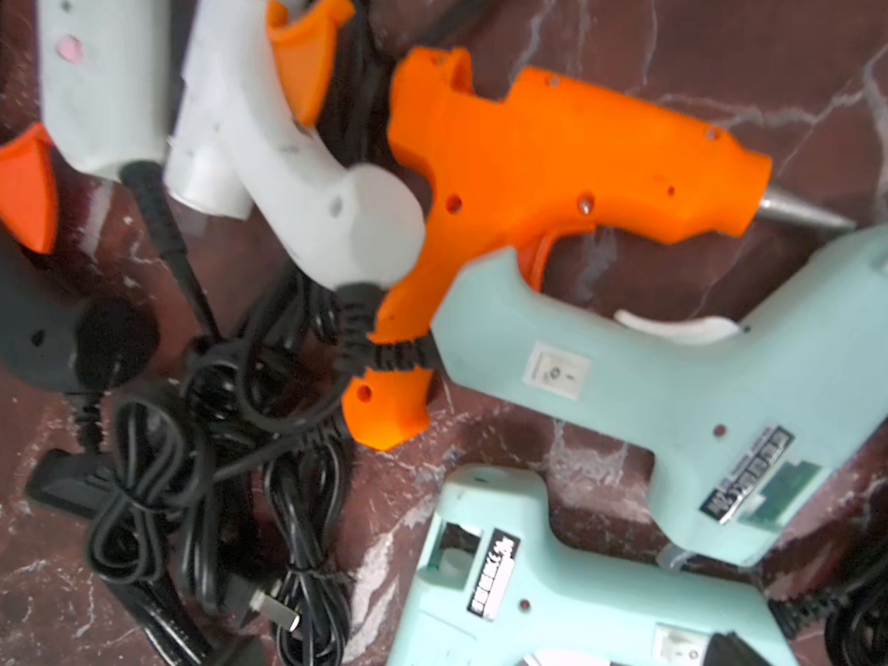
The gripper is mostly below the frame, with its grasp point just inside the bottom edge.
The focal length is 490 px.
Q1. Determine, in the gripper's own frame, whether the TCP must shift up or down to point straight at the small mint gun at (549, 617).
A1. down

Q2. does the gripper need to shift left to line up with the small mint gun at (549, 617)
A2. no

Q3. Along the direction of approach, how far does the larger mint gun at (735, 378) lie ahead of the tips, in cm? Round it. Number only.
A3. 5

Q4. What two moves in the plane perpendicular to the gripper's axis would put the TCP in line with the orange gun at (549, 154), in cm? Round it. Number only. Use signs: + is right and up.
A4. (2, 8)

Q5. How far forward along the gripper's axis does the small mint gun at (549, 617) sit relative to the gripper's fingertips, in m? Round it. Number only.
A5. 0.04

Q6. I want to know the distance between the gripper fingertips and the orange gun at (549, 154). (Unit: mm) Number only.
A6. 115

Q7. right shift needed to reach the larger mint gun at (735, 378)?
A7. yes

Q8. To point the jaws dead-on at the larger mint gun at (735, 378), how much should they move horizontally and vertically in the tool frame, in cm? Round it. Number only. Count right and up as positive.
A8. (6, 3)

